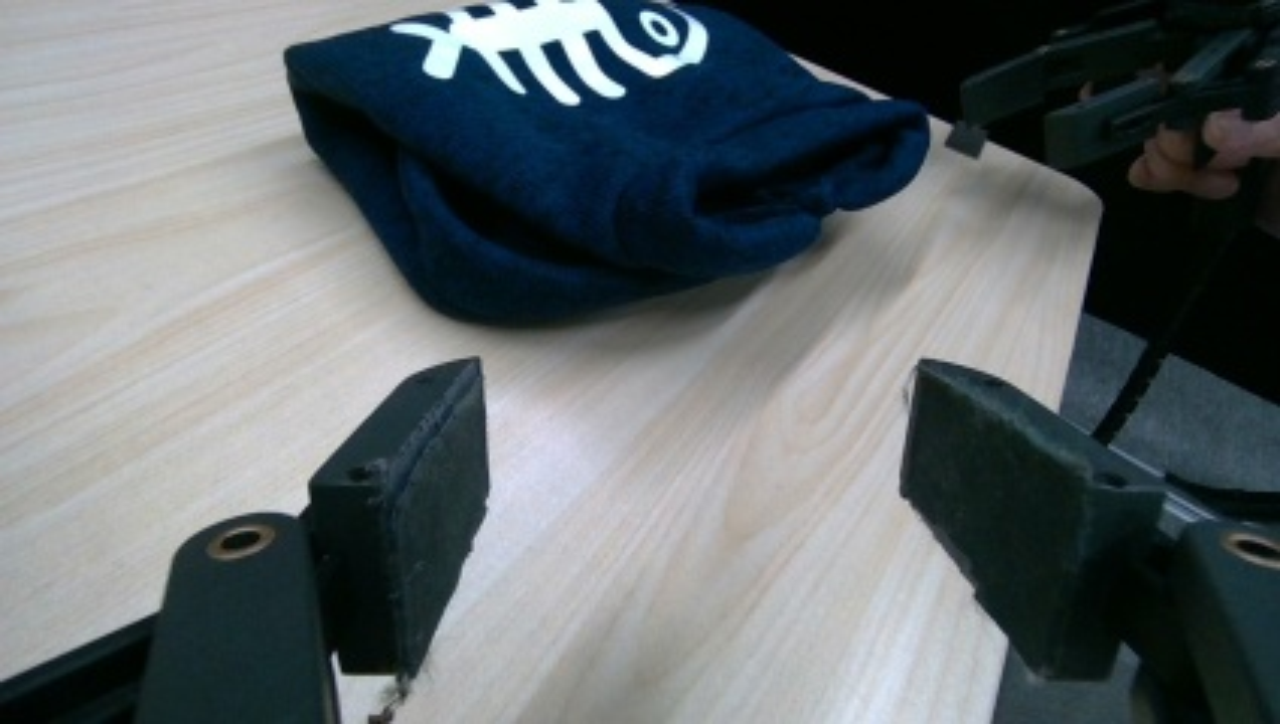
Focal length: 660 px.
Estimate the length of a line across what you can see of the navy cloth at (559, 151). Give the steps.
Actual size ≈ 19.7 cm
Opposite edges: (354, 197), (852, 88)
Size in pixels = √((852 − 354)² + (197 − 88)²) = 510 px
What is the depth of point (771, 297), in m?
0.242
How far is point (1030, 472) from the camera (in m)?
0.073
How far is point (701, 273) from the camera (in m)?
0.180
